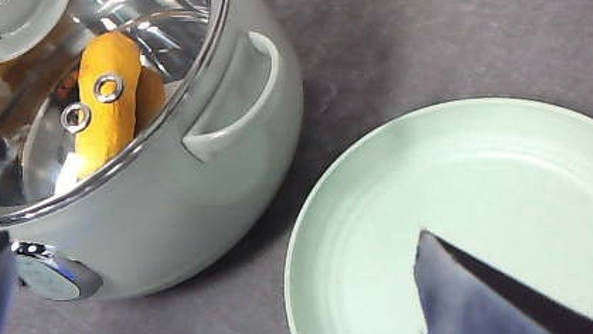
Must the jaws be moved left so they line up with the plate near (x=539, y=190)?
No.
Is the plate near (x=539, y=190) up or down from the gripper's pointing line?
Down.
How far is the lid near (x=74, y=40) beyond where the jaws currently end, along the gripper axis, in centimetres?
Around 36.2 centimetres.
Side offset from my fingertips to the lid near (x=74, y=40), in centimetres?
Left 10.8 centimetres.
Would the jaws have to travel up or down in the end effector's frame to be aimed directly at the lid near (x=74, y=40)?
Down.
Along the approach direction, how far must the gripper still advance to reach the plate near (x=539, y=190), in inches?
Around 7.5 inches.
